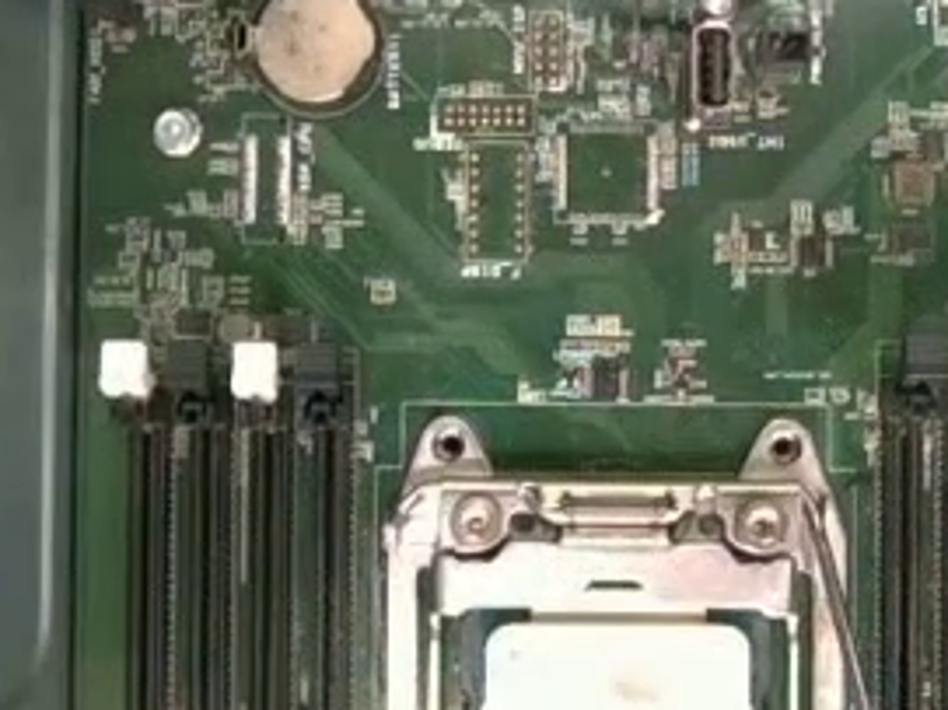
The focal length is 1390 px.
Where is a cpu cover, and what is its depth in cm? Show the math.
Pixel: (603, 522)
Endpoints: (390, 699), (844, 699)
Size in pixels = 844 − 390 = 454 px
Actual size ≈ 7.5 cm
Distance from the camera = focal length × actual size ÷ size in pixels = 1390 × 7.5 ÷ 454 = 23.0 cm
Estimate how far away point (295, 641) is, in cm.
23.0
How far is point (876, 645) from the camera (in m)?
0.230
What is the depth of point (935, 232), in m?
0.233
